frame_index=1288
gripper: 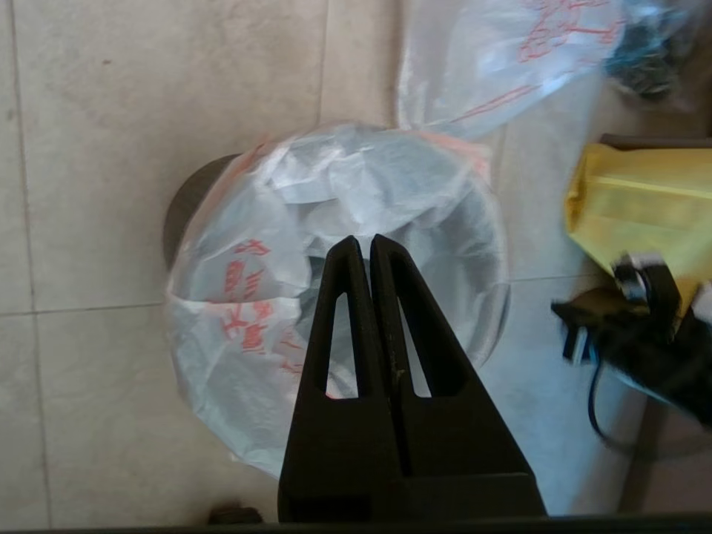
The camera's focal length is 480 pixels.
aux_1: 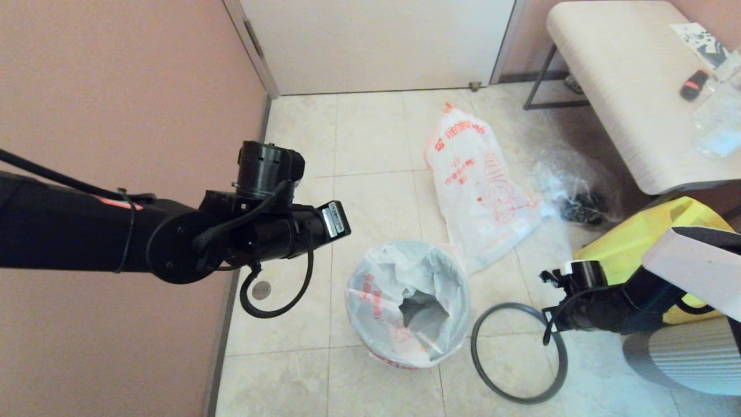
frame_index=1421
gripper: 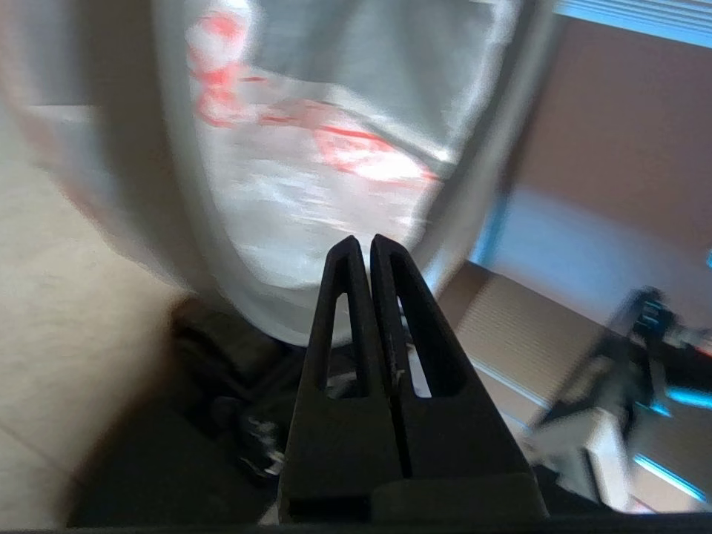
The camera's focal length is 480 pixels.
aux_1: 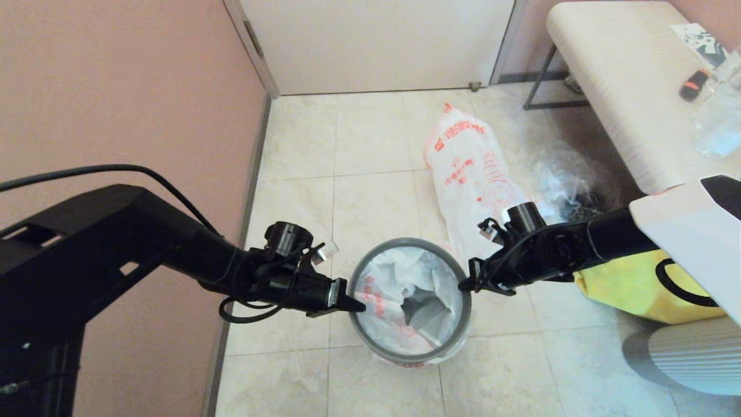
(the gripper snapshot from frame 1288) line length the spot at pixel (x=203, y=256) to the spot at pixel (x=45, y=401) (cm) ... 37.6
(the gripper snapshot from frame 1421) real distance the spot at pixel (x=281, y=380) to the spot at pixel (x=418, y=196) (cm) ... 27.6
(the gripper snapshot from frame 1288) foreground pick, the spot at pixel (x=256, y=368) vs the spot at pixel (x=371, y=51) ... spot at pixel (x=256, y=368)
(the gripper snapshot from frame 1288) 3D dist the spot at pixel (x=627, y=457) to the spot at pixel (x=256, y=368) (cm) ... 114.8
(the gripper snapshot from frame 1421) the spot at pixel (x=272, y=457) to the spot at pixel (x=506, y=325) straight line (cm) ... 101.4
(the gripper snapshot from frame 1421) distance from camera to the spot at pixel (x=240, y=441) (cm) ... 40.1
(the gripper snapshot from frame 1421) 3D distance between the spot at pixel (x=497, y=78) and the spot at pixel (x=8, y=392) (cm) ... 47.3
